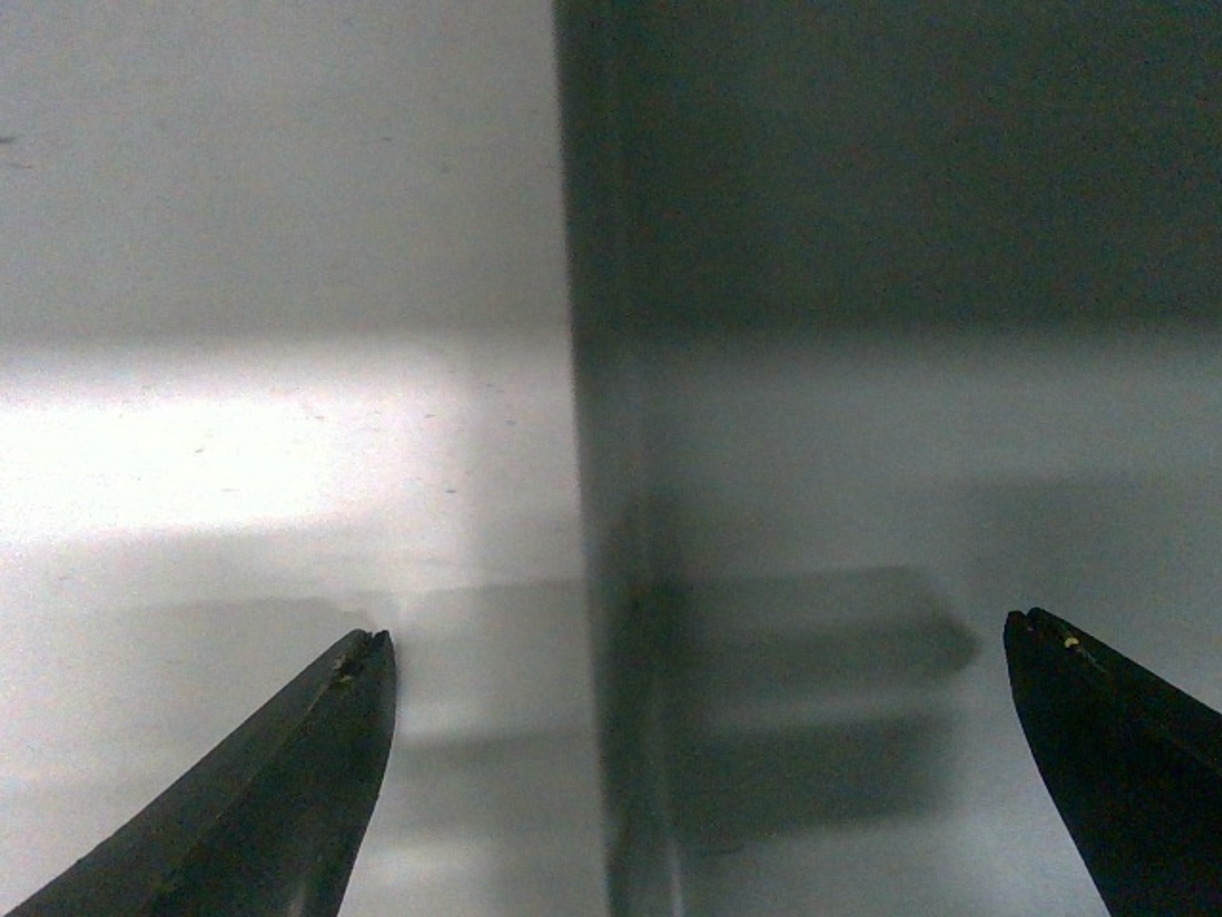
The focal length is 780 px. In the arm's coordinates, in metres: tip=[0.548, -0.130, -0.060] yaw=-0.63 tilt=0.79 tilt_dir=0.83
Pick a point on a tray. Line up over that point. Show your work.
Tray: pixel (898, 440)
Going straight down, the gripper lands at: (686, 647)
Gap right in the image: about 0.032 m
Gap up in the image: about 0.028 m
Image right, in the arm's axes = (cos(yaw), sin(yaw)) = (cos(-0.63), sin(-0.63)) = (0.808, -0.589)
Image up, in the arm's axes = (-sin(yaw), cos(yaw)) = (0.589, 0.808)
Move = gap right * image right + gap up * image up = 0.032 * (0.808, -0.589) + 0.028 * (0.589, 0.808) = (0.042, 0.004) m
Target = tip + move = (0.548, -0.130) + (0.042, 0.004) = (0.590, -0.126) m
Distance to move = sqrt(0.042^2 + 0.004^2) = 0.042 m
Lined up before the move (within 0.02 m)? 0.042 >= 0.02, so no
